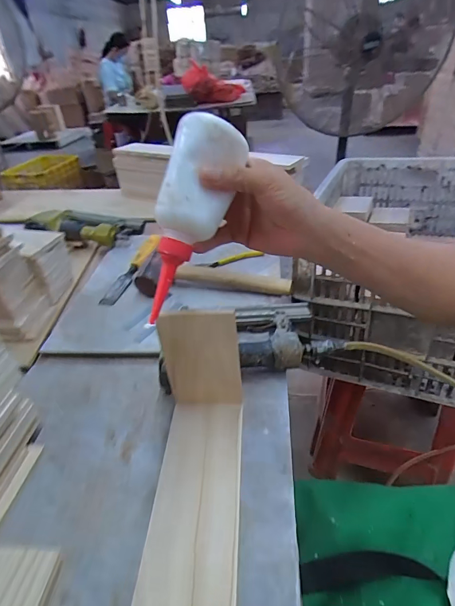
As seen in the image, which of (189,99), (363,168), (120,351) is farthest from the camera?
(189,99)

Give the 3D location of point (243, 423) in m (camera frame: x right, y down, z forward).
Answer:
(0.020, 0.150, 0.436)

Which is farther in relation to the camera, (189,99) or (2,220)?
(189,99)

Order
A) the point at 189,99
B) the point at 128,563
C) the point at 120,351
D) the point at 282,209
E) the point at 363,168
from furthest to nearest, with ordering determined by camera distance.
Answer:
the point at 189,99 > the point at 363,168 > the point at 120,351 > the point at 128,563 > the point at 282,209

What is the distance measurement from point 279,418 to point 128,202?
0.885 meters

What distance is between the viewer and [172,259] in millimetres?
295

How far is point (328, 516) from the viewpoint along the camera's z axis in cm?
38.4

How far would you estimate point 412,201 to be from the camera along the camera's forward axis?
0.999 m

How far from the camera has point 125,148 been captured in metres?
1.009

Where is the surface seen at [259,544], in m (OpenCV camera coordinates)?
(0.031, 0.228, 0.330)

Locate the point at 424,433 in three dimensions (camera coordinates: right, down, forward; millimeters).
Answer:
(626, 414, 1111)

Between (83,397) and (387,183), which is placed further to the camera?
(387,183)

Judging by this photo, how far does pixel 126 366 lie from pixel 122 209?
25.06 inches

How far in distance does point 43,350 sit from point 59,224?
35.2 centimetres

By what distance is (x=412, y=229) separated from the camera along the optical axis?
104.4cm

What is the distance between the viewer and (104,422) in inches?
18.13

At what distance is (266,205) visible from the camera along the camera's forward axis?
29.6cm

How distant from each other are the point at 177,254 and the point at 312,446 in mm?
937

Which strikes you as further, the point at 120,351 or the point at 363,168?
the point at 363,168

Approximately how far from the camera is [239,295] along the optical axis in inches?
25.32

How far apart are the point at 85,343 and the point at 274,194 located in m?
0.432

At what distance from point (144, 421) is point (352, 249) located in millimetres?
332

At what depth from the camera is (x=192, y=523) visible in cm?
34.3
